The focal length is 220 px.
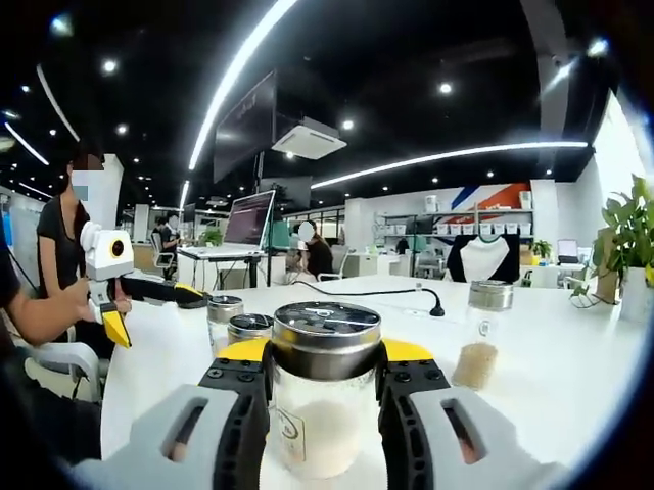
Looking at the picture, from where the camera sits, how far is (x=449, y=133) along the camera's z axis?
298.9 centimetres

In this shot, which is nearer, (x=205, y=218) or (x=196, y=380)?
(x=196, y=380)

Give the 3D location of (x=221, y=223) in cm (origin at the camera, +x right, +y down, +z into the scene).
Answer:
(-306.9, -64.8, 591.1)

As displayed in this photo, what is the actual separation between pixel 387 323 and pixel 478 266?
0.835 metres

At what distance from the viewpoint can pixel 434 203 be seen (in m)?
4.701

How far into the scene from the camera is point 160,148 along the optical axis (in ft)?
11.178

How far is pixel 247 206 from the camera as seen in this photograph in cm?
89.7

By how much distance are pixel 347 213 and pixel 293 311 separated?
585.3 centimetres

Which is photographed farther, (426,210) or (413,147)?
(426,210)

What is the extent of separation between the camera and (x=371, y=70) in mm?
1999

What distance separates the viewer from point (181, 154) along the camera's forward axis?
12.610ft

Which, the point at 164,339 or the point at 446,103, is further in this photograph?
the point at 446,103

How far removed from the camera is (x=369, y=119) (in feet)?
10.205

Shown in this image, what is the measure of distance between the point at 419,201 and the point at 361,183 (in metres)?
1.639

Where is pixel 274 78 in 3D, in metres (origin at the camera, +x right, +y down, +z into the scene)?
(-0.190, -0.634, 0.625)

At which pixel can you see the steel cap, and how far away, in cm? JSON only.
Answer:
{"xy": [327, 327], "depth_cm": 9.0}

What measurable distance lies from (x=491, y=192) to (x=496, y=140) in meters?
1.484

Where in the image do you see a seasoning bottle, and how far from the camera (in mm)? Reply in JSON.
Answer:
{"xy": [325, 393], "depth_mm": 81}

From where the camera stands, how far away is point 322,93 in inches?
100.00
